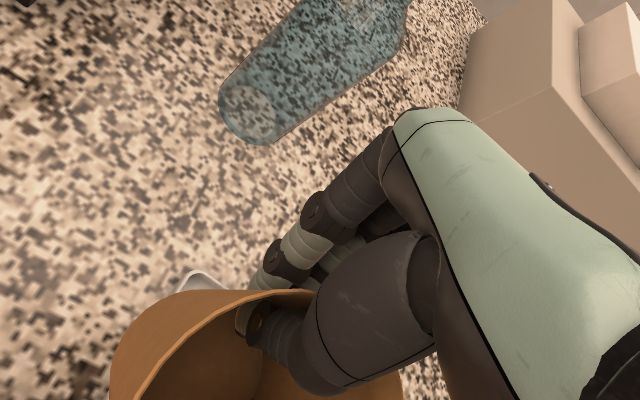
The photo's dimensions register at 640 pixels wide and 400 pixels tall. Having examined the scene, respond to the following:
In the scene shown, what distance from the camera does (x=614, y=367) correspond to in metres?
0.064

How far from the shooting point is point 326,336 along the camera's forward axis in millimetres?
111

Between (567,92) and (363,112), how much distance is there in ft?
0.768

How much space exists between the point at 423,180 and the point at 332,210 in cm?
5.0

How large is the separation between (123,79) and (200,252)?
0.135m

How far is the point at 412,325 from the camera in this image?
97mm

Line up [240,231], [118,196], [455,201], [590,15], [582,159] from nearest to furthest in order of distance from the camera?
[455,201], [118,196], [240,231], [582,159], [590,15]

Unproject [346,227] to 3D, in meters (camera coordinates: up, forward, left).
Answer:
(-0.010, 0.160, -0.009)

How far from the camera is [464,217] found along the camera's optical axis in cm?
9.4

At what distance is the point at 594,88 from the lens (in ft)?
1.713

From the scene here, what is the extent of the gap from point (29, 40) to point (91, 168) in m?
0.091

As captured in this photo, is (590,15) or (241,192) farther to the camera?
(590,15)

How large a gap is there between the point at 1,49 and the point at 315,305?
0.281 m

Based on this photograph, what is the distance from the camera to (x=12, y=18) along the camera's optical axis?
0.289m

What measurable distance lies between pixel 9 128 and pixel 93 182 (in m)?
0.054

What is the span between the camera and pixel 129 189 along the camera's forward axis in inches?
11.92

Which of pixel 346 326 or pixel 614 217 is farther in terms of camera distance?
pixel 614 217

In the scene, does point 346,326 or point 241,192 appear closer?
point 346,326

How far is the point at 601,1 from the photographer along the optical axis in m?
1.731

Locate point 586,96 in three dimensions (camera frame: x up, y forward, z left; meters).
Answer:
(0.121, 0.529, -0.311)

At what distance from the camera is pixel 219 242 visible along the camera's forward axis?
332 millimetres

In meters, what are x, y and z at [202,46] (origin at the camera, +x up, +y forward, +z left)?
(0.127, 0.376, 0.097)

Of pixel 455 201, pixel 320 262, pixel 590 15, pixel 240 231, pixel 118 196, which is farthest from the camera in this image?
pixel 590 15
